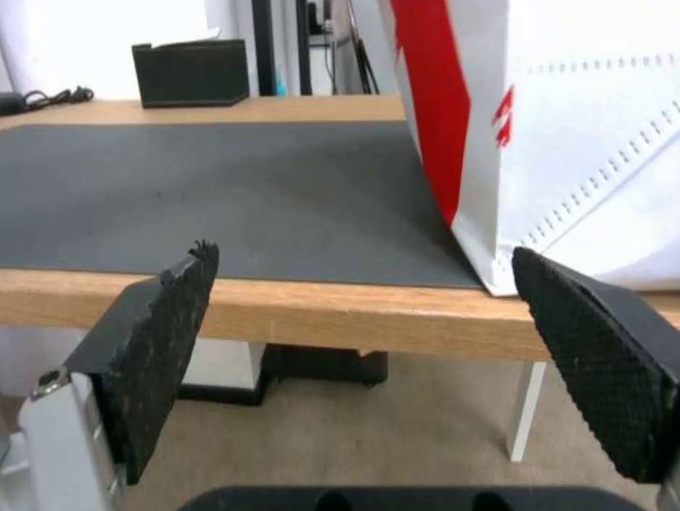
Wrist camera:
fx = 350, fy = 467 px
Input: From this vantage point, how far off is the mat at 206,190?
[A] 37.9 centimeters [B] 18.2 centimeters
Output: [A]
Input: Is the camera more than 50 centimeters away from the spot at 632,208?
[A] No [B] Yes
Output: [A]
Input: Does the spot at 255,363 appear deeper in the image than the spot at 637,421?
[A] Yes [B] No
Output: [A]
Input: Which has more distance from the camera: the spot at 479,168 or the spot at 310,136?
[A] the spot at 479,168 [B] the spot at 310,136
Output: [B]
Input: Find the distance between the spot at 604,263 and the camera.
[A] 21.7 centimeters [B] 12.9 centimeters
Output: [A]
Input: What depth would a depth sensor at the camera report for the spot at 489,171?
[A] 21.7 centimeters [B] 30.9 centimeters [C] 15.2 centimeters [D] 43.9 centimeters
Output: [A]
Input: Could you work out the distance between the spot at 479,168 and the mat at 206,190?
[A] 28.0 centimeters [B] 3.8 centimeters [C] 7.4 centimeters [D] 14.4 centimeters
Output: [A]
